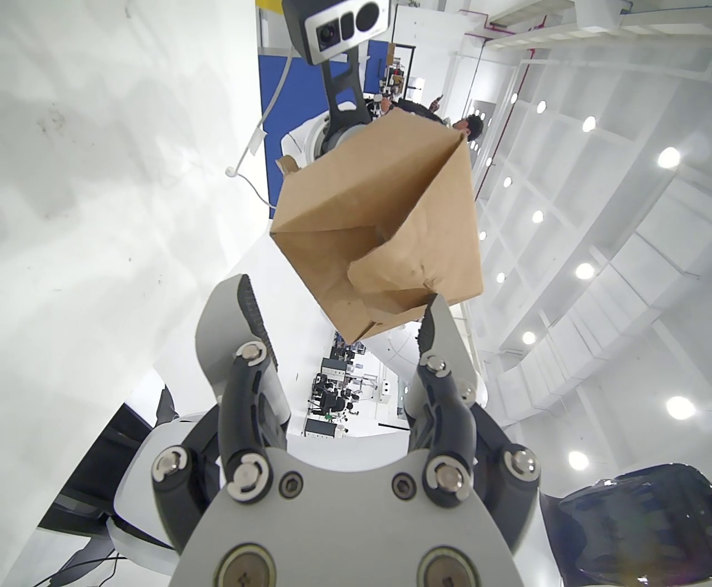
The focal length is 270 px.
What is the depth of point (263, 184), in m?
0.59
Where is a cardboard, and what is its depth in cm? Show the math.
Pixel: (376, 225)
Edges: (304, 282), (471, 181)
Size in the image = sqrt((471 - 304)^2 + (282 - 181)^2) = 195 px
Physical size: about 7.8 cm
Depth = focal length * physical size / size in the image = 270 * 7.8 / 195 = 10.8 cm
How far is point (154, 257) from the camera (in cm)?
32.4
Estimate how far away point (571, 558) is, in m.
0.32
